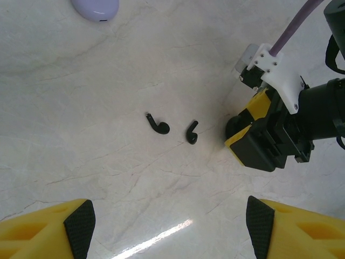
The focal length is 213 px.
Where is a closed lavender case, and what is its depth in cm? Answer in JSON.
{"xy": [95, 7], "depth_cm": 21.9}
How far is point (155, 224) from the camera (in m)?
0.240
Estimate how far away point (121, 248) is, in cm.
21.8
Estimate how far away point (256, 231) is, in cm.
8.2
